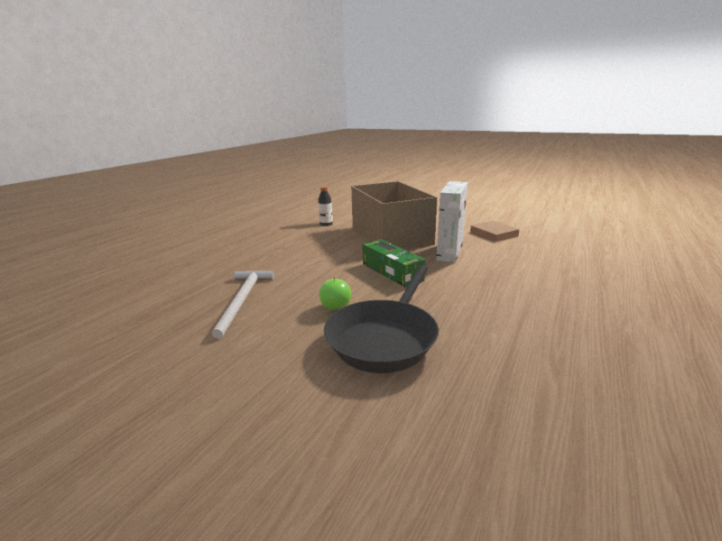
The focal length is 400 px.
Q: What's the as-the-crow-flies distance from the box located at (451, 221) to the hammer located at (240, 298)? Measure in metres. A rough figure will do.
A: 0.6
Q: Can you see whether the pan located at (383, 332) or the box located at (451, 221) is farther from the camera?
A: box
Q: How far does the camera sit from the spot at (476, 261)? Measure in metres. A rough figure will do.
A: 1.3
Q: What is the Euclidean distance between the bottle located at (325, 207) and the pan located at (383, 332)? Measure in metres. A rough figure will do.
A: 0.8
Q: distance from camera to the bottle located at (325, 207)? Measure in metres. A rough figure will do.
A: 1.6
